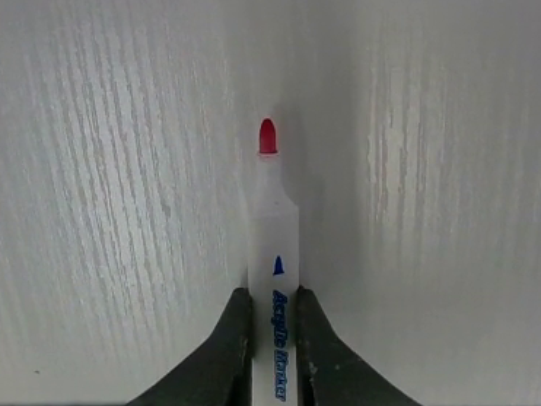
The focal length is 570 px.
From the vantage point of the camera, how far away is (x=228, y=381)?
8.7 cm

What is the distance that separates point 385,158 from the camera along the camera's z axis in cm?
13.9

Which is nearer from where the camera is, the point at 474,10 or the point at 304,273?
the point at 474,10

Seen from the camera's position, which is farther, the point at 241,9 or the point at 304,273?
the point at 304,273

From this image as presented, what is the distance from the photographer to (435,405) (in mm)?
163

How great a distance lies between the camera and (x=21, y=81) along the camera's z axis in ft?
0.444

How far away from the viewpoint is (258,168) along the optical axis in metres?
0.140

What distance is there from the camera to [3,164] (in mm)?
142

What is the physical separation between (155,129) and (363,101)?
0.050 meters

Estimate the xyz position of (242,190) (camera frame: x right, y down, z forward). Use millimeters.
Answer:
(-7, -3, 143)

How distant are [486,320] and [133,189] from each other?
0.328ft

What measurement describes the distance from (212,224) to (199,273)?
0.048ft

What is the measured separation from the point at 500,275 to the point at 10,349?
136mm

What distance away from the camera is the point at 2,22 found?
0.431ft

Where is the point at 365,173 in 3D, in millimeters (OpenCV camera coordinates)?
(23, -7, 140)

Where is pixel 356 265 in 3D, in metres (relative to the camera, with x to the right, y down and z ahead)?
(0.023, 0.016, 0.148)

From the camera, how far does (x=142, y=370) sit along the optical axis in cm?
16.1

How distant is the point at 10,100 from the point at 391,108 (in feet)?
0.296

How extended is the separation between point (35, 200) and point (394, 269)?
0.307 feet

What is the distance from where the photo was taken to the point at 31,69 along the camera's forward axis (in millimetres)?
134
